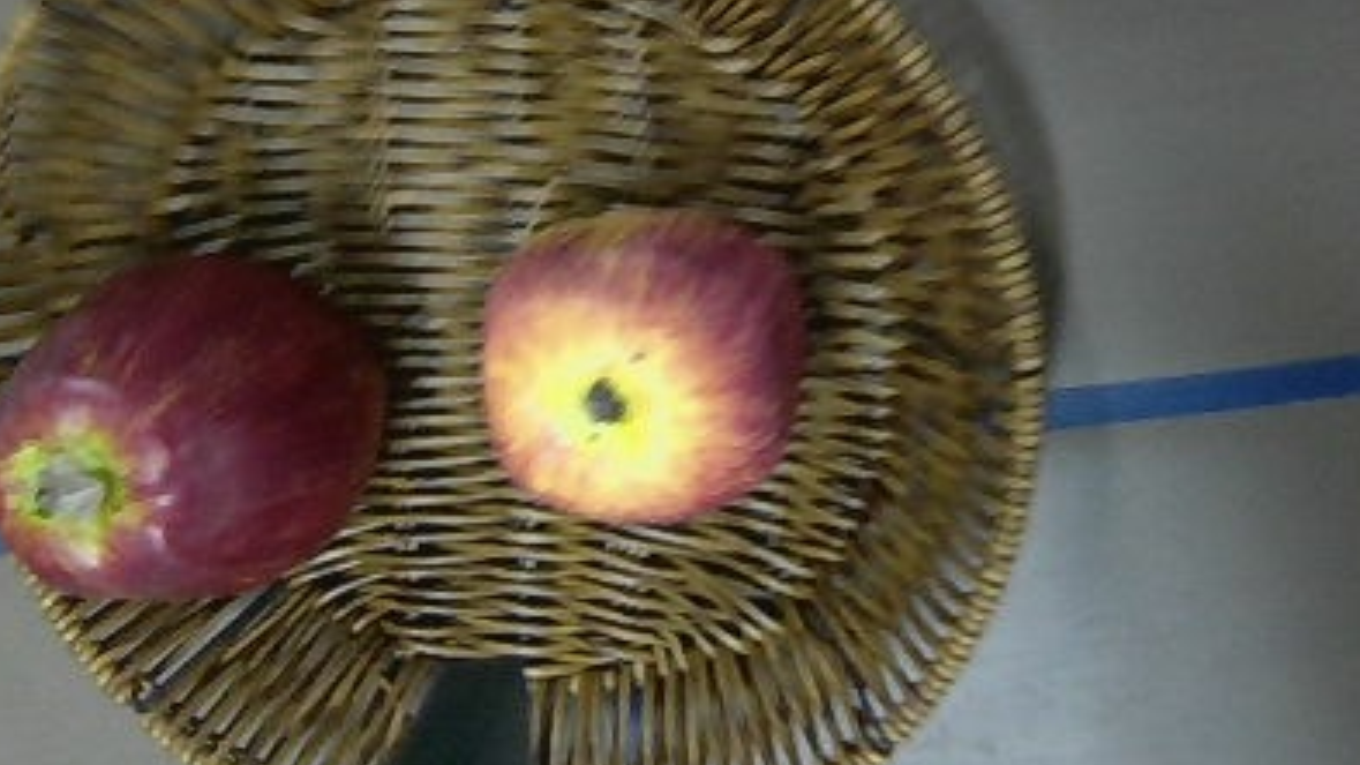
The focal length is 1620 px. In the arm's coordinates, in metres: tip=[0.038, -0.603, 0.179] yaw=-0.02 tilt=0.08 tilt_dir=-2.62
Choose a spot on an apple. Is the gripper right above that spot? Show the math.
Apple: at (641, 323)
Where the gripper would land: (1009, 112)
Error right in the picture: about -0.071 m
Error up in the picture: about -0.028 m
Picture right, in the arm's axes = (cos(yaw), sin(yaw)) = (cos(-0.02), sin(-0.02)) = (1.000, -0.020)
Picture up, in the arm's axes = (-sin(yaw), cos(yaw)) = (0.020, 1.000)
Move = error right * picture right + error up * picture up = -0.071 * (1.000, -0.020) + (-0.028) * (0.020, 1.000) = (-0.072, -0.027) m
Goal = tip + move = (0.038, -0.603) + (-0.072, -0.027) = (-0.034, -0.630) m
Distance to move = sqrt((-0.072)^2 + (-0.027)^2) = 0.077 m
Lined up (within 0.02 m)? 0.077 >= 0.02, so no
